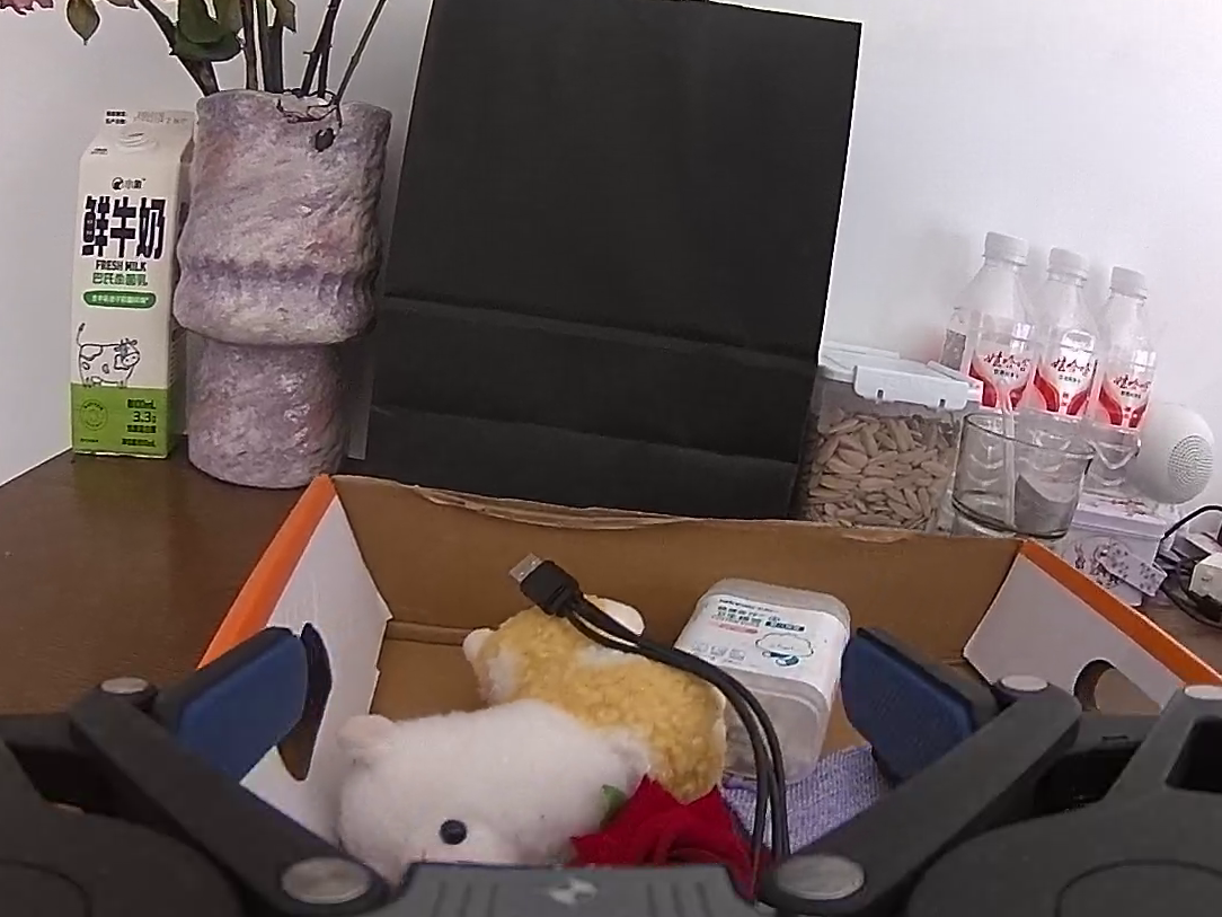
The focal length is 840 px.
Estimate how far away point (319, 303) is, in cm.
47.6
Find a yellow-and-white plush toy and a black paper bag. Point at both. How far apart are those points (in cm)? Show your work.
Yellow-and-white plush toy: pixel (653, 707), depth ≈ 23.0 cm
Black paper bag: pixel (622, 178), depth ≈ 46.2 cm
Gap in the image plane ≈ 22.0 cm
Depth gap = 46.2 - 23.0 = 23.2 cm
Straight-line distance = √(gap in the image plane² + depth gap²) = √(22.0² + 23.2²) = 32.0 cm
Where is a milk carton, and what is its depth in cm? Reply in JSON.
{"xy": [127, 367], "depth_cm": 50.1}
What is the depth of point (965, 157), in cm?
55.6
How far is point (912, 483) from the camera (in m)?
0.499
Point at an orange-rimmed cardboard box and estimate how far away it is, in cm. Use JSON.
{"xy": [397, 570], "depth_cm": 34.4}
